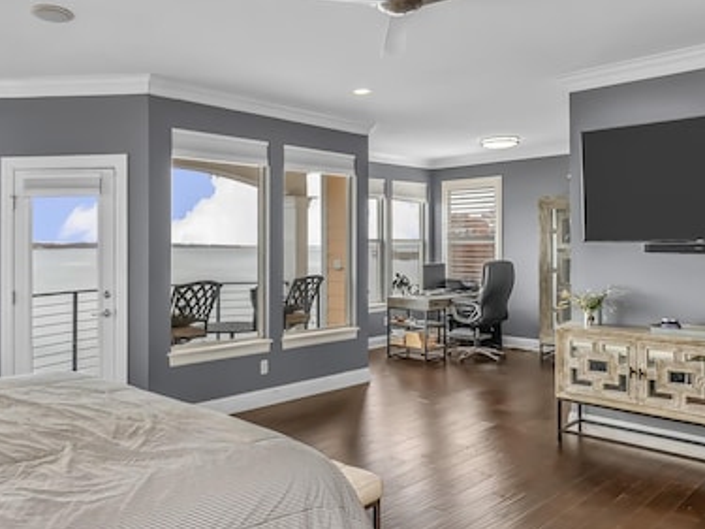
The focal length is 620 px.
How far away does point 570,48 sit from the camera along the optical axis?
4243mm

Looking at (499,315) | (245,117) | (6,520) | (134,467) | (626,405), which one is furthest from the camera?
(499,315)

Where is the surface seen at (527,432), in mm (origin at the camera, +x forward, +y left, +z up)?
(4800, -1256, -1239)

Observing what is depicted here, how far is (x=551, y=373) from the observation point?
7.09m

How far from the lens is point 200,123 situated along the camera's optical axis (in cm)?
483

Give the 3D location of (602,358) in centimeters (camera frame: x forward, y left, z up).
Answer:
(441, -162, -63)

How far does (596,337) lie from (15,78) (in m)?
4.43

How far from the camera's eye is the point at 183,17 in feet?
11.0

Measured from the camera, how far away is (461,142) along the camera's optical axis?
7678mm

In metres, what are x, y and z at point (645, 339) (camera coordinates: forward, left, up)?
(4.25, -1.82, -0.48)

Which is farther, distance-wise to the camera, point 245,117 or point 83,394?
point 245,117

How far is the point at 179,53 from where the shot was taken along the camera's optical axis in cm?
392

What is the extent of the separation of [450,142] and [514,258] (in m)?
2.00

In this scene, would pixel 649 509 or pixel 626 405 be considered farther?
pixel 626 405

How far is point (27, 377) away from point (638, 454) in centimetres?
385

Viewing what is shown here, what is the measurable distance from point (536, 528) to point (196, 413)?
6.01 ft

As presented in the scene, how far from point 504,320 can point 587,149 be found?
385 centimetres

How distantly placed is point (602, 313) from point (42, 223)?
13.9 feet

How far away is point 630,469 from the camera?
4088 mm

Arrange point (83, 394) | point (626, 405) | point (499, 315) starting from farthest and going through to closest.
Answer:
point (499, 315)
point (626, 405)
point (83, 394)

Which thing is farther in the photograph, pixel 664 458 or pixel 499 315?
pixel 499 315

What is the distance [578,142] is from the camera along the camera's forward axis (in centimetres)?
493

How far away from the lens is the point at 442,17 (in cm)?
357
